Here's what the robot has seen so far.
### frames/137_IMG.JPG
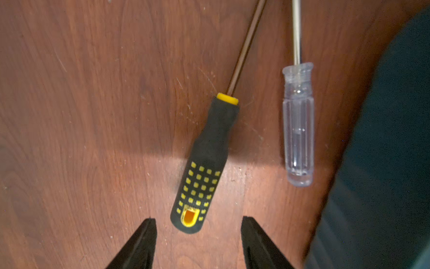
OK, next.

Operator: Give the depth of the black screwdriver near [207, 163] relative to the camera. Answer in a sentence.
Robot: From the viewpoint of this photo, the black screwdriver near [207, 163] is 103 mm away.
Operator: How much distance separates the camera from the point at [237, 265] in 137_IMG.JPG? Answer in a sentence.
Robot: The point at [237, 265] in 137_IMG.JPG has a depth from the camera of 162 mm.
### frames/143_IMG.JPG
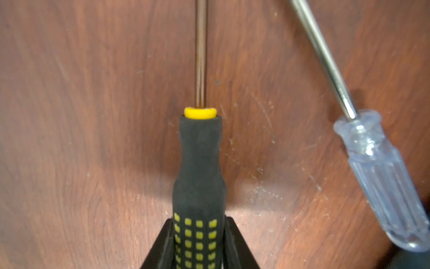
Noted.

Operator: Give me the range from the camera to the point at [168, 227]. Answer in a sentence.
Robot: The camera depth at the point at [168, 227] is 83 mm.
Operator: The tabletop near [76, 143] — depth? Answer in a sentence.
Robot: The tabletop near [76, 143] has a depth from the camera of 91 mm.
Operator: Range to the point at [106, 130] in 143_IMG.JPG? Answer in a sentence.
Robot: The range from the camera to the point at [106, 130] in 143_IMG.JPG is 88 mm.
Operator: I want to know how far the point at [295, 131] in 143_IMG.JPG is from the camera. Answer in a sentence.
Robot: The camera sees the point at [295, 131] in 143_IMG.JPG at a depth of 89 mm.
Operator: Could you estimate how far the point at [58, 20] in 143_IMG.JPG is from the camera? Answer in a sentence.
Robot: The camera sees the point at [58, 20] in 143_IMG.JPG at a depth of 71 mm.
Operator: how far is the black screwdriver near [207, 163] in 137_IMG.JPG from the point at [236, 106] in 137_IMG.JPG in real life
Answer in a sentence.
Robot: The actual distance between the point at [236, 106] in 137_IMG.JPG and the black screwdriver near [207, 163] in 137_IMG.JPG is close to 39 mm.
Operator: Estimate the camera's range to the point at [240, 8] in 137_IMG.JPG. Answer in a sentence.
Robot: The z-distance from the camera to the point at [240, 8] in 137_IMG.JPG is 102 mm.
